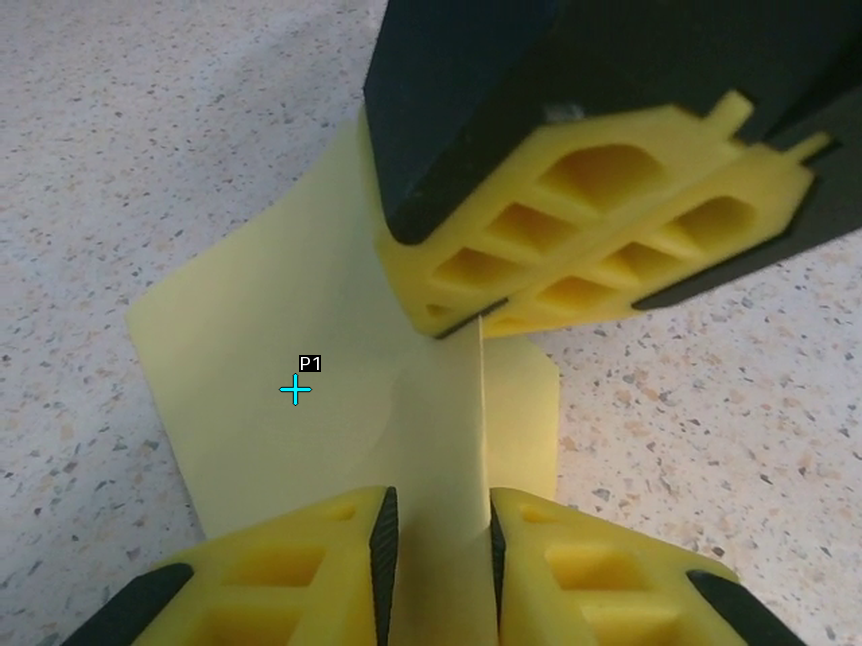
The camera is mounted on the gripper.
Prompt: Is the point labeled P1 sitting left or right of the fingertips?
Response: From what I can see, left.

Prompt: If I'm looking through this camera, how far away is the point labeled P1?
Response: About 0.137 m.

